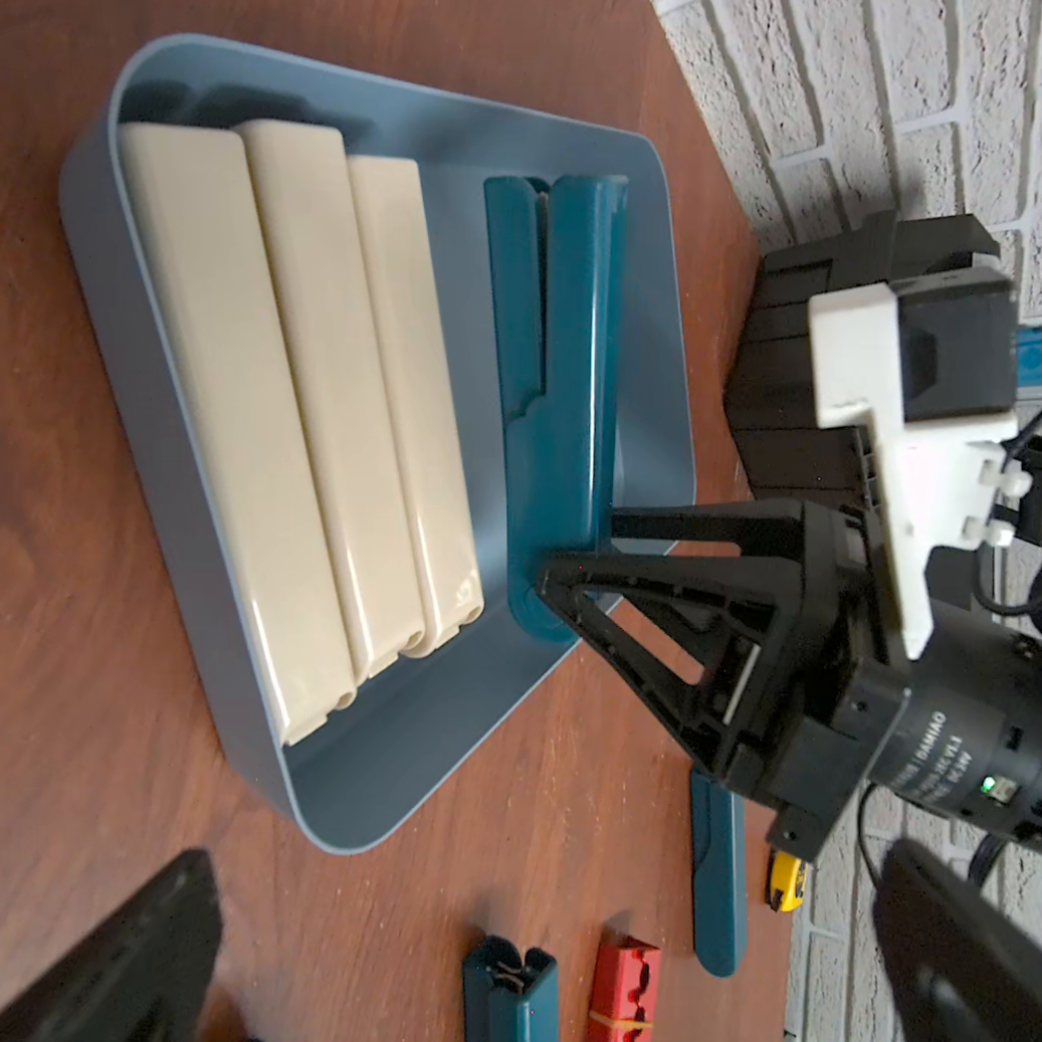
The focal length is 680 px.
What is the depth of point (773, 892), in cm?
66.1
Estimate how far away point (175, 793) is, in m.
0.182
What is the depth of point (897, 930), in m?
0.088
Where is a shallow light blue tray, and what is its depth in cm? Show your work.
Location: (366, 768)
Edge pixels: (323, 63), (515, 706)
Size in the image = √((515 − 323)² + (706 − 63)²) = 671 px
Physical size ≈ 19.2 cm
Distance from the camera = focal length × physical size ÷ size in the image = 680 × 19.2 ÷ 671 = 19.5 cm
